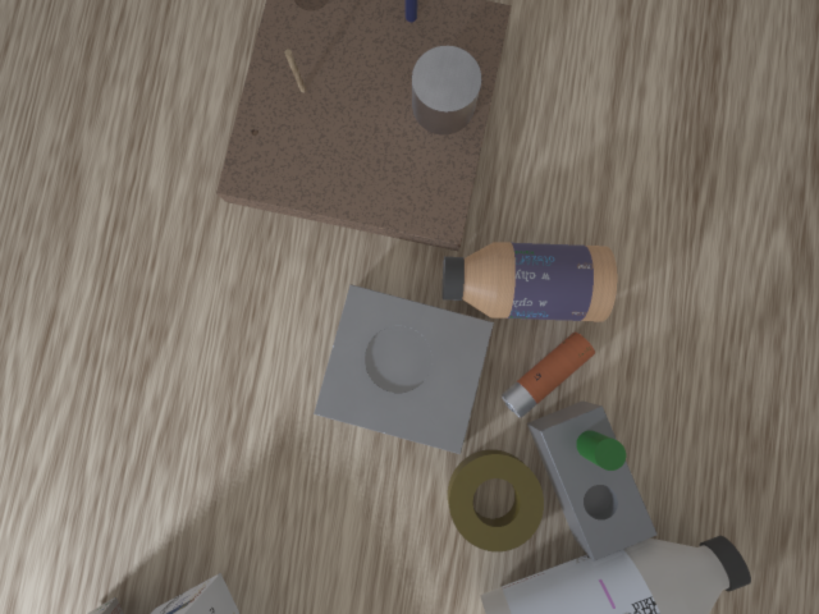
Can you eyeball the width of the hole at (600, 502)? about 0.022 meters
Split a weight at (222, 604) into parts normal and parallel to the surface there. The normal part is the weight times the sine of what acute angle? about 0°
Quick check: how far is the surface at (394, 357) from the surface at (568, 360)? about 0.120 meters
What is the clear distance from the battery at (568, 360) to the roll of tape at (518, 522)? about 0.026 meters
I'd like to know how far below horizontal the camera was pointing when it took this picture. about 84°
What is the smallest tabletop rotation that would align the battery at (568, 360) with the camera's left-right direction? about 40°
